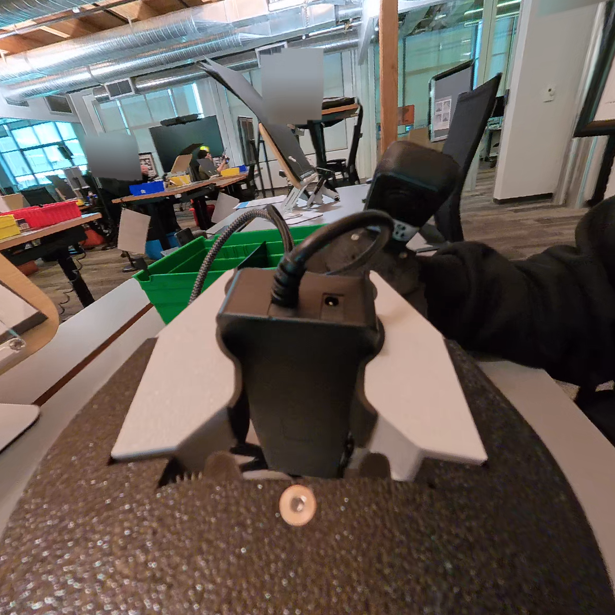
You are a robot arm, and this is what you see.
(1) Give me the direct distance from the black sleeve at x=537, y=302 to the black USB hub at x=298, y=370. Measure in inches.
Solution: Approx. 12.7 inches
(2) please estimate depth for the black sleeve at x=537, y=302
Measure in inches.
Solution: Approx. 12.1 inches
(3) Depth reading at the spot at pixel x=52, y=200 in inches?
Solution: Approx. 189.3 inches
